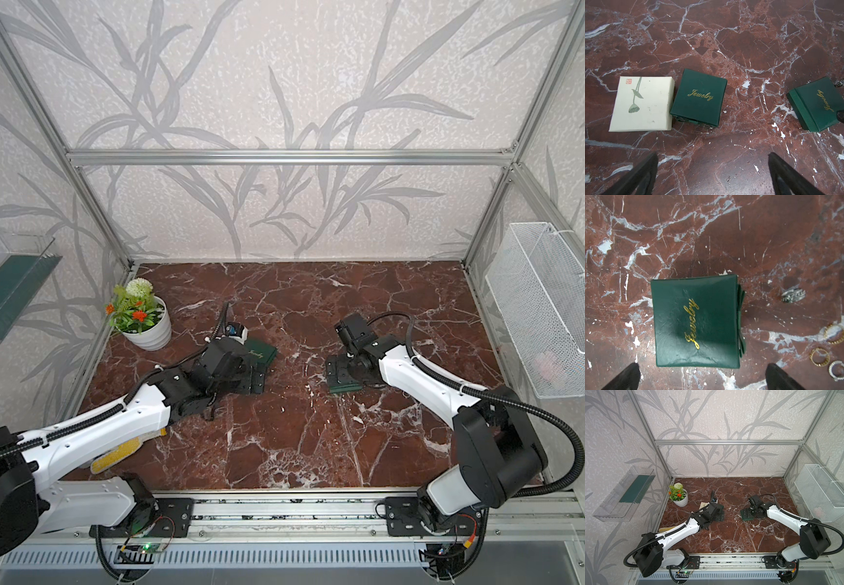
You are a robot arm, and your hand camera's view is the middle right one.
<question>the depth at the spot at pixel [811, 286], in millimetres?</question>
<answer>157 mm</answer>
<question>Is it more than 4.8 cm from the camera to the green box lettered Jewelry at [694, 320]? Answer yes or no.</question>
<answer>yes</answer>
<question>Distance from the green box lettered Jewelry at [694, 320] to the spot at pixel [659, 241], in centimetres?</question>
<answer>10.3 cm</answer>
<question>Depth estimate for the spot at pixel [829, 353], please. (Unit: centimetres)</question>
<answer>16.2 cm</answer>
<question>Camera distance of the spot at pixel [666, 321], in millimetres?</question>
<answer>120 mm</answer>
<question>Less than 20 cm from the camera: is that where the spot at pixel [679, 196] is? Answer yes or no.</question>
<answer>yes</answer>
